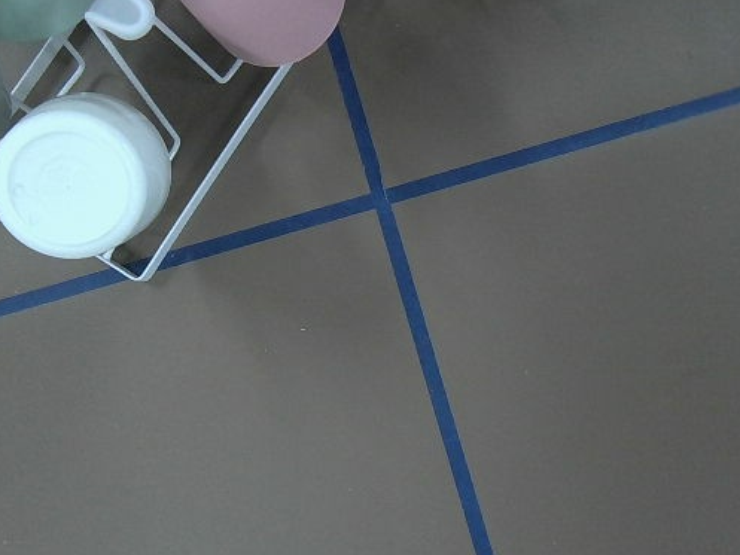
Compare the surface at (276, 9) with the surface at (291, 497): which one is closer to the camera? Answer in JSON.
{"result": "surface at (276, 9)"}
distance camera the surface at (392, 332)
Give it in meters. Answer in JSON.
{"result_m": 0.422}
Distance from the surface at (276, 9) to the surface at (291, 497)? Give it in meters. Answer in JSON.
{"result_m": 0.277}
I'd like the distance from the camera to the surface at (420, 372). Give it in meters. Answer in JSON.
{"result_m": 0.421}
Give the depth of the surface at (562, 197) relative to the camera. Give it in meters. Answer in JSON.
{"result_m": 0.425}
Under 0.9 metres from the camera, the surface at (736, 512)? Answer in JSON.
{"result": true}
